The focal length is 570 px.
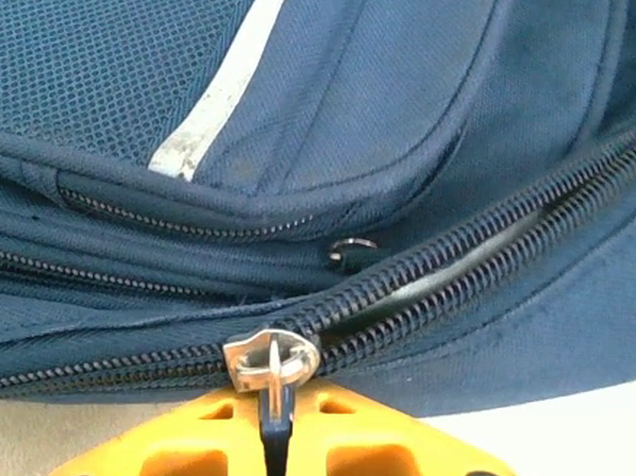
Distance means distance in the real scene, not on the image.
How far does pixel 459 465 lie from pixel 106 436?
0.12 m

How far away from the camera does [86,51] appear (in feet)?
0.37

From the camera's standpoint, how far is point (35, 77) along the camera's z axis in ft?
0.36

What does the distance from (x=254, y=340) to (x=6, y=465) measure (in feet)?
0.37

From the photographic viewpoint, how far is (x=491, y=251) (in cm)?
9.4

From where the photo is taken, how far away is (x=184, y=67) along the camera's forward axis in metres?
0.11

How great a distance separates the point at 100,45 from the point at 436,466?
9.9 cm

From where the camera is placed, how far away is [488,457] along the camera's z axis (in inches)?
2.77

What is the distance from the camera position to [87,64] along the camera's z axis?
0.363 feet

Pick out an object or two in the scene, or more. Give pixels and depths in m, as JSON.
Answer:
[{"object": "silver zip slider", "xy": [273, 360], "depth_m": 0.080}]

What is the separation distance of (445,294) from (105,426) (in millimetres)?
110

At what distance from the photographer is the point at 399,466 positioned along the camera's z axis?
0.07 metres

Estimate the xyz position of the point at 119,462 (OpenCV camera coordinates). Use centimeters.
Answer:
(-2.4, 2.7, 6.7)

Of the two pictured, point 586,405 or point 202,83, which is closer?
point 202,83

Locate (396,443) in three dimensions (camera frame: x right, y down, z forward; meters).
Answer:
(0.010, 0.026, 0.073)

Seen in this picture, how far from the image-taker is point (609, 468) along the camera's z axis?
0.16 m

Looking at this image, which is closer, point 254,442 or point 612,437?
point 254,442

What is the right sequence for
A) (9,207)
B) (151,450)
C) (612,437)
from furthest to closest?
(612,437) → (9,207) → (151,450)
